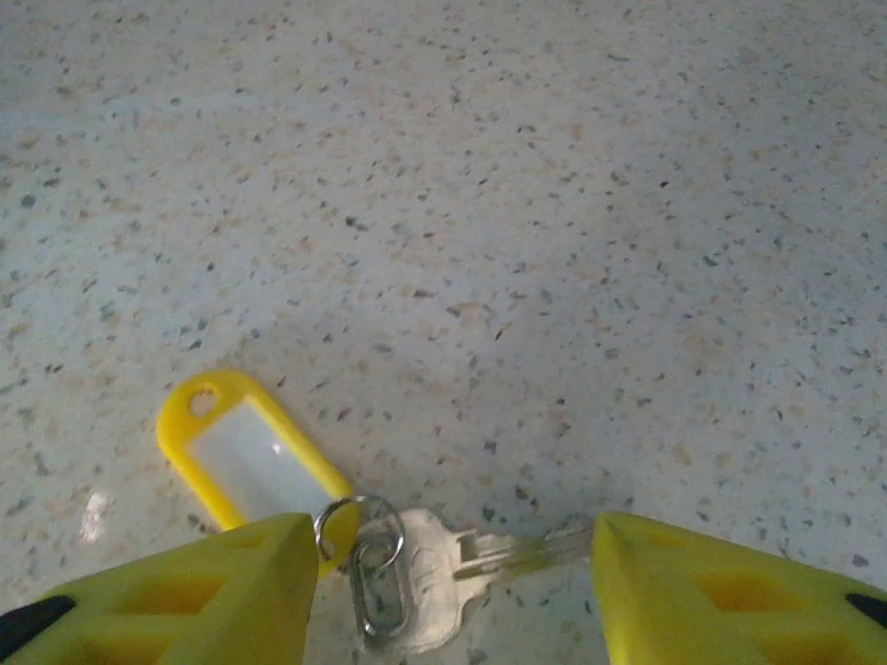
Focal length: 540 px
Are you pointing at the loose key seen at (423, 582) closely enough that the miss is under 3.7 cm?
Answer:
Yes.
